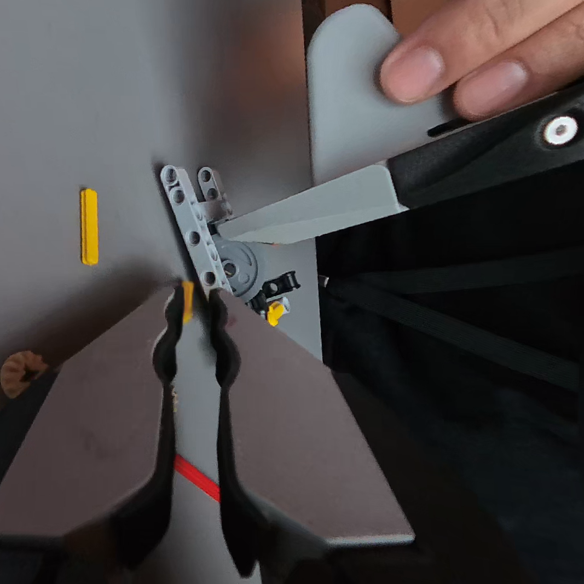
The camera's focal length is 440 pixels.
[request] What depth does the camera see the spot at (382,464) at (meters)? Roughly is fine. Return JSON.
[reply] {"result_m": 0.08}
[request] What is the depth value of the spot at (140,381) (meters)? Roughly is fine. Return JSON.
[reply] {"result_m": 0.09}
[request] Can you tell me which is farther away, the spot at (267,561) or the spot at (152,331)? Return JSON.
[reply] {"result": "spot at (152,331)"}
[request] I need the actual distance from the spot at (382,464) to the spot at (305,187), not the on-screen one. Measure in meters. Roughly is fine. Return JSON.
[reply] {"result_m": 0.27}
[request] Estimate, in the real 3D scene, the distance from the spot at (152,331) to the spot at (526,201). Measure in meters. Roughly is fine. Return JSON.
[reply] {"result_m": 0.28}
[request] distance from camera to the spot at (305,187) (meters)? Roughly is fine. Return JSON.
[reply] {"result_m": 0.33}
